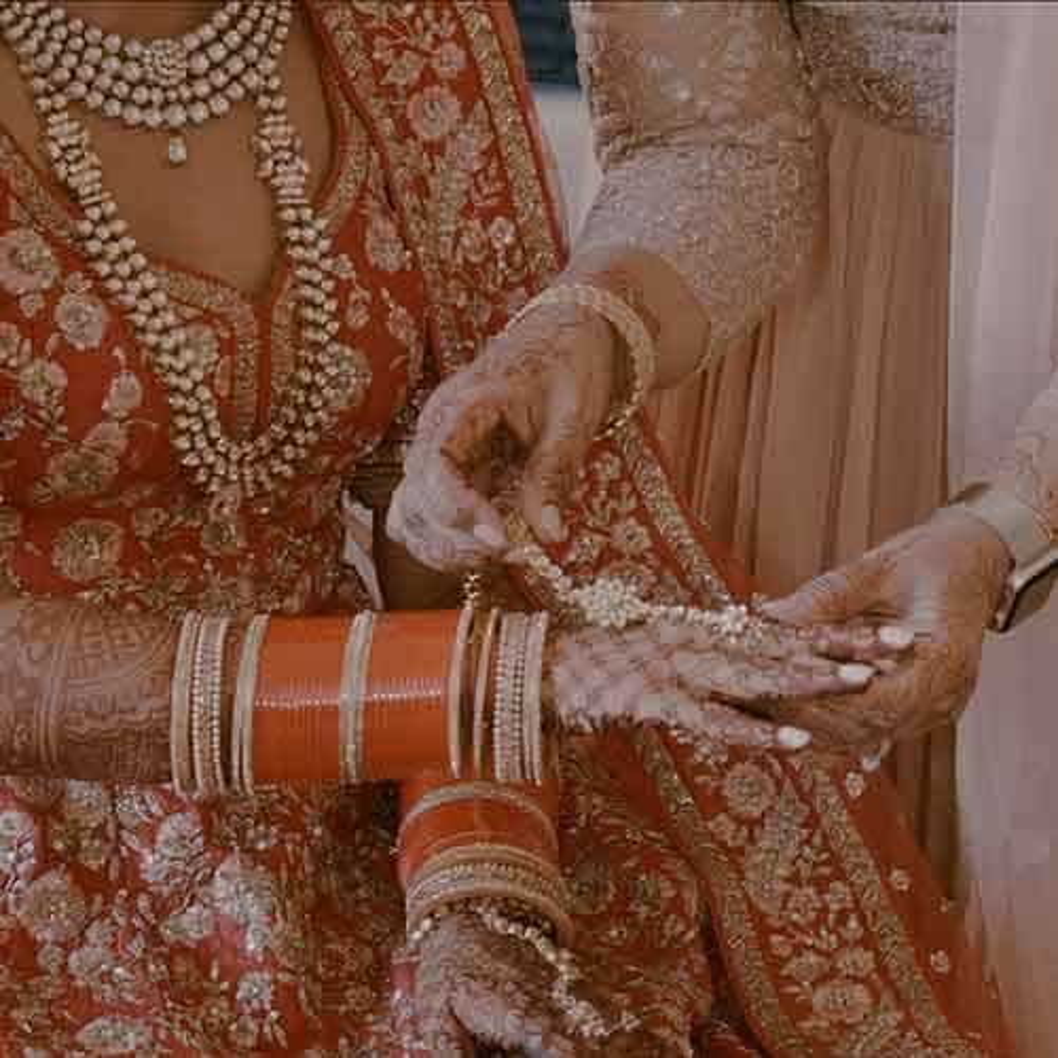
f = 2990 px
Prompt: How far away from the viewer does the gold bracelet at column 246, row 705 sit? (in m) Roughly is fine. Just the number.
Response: 1.1

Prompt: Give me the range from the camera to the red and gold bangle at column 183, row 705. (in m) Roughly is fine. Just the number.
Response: 1.1

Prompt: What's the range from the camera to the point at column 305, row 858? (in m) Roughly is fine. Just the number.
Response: 1.2

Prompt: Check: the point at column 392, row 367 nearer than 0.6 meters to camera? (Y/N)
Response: N.

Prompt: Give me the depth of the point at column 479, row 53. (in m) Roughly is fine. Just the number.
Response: 1.3

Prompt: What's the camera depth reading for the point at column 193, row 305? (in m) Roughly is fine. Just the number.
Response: 1.2

